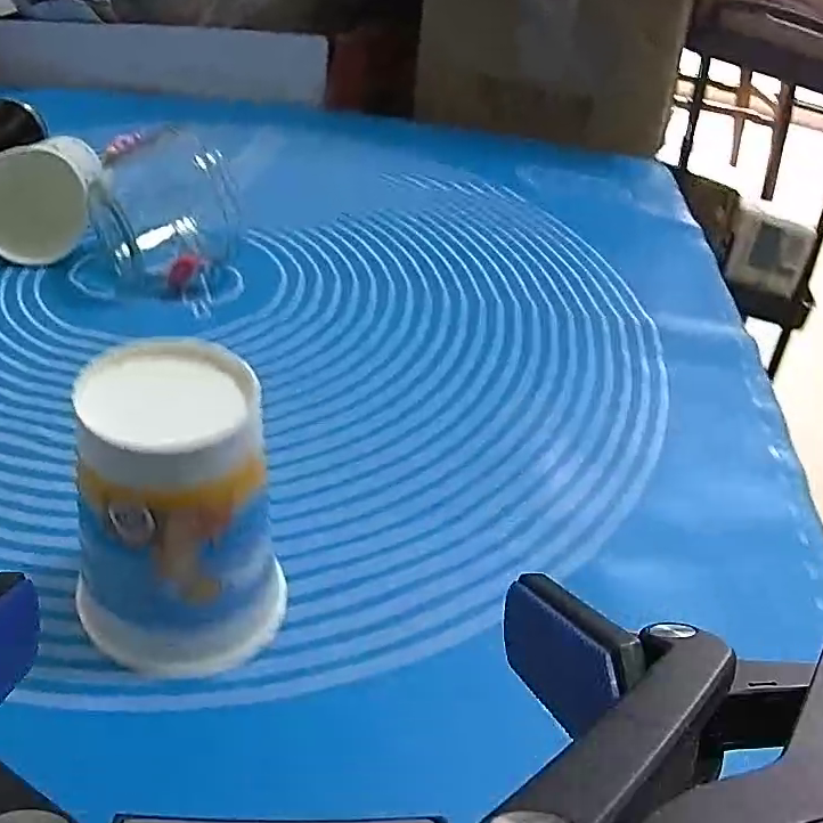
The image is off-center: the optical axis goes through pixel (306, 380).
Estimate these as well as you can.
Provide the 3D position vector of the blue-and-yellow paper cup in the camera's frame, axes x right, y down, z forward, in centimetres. (-3.0, 3.6, 22.5)
